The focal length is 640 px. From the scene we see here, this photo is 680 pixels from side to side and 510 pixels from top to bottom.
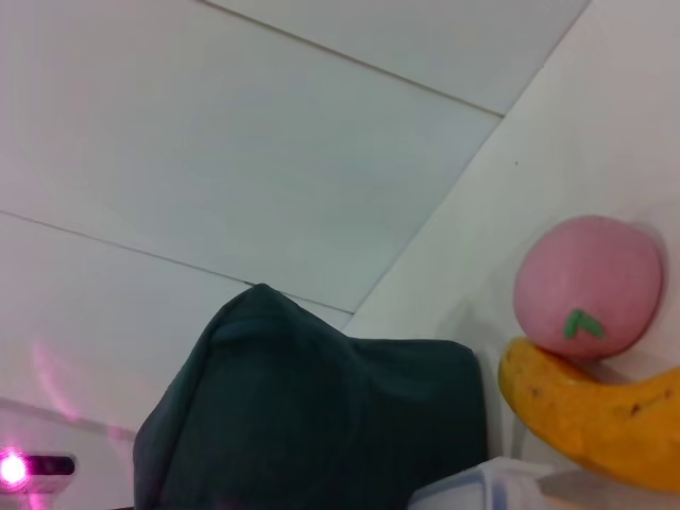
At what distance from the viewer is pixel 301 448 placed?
34.1 centimetres

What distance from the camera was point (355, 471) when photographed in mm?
341

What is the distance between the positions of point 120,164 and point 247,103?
6.80 inches

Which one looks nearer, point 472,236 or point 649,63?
point 649,63

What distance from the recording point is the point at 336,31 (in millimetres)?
512

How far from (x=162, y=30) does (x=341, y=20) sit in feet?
0.49

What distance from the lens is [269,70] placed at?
1.800 ft

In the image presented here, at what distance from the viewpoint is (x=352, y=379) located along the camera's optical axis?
363mm

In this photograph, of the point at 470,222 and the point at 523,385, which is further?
the point at 470,222

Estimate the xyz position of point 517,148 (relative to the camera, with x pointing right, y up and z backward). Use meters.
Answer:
(0.141, 0.090, -0.532)

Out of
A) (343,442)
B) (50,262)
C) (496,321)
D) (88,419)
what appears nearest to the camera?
(343,442)

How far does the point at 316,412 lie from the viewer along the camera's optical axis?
350 millimetres

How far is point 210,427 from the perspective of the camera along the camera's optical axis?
1.145ft

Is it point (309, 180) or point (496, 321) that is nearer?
point (496, 321)

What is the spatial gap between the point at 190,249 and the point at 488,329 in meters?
0.43

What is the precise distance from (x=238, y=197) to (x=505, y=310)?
1.123 feet

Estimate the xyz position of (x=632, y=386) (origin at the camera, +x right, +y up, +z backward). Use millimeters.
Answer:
(119, -54, -270)

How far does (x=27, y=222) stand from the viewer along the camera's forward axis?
77.3 centimetres

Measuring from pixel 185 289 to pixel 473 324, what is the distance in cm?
47.5

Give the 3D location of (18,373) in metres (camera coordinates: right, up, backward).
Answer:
(-0.598, -0.212, -1.184)

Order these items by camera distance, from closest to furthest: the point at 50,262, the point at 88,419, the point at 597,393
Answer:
the point at 597,393 → the point at 50,262 → the point at 88,419

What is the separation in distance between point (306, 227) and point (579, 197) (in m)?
0.37

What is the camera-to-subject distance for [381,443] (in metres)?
0.35
